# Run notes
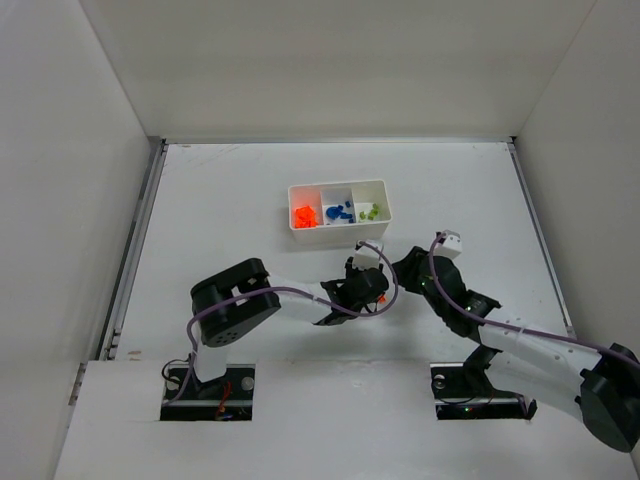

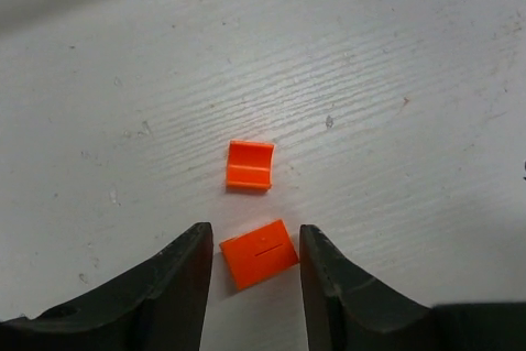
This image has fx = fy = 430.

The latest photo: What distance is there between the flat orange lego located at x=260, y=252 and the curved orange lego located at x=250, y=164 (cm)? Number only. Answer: 3.2
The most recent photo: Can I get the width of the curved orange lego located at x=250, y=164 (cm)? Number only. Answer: 1.6
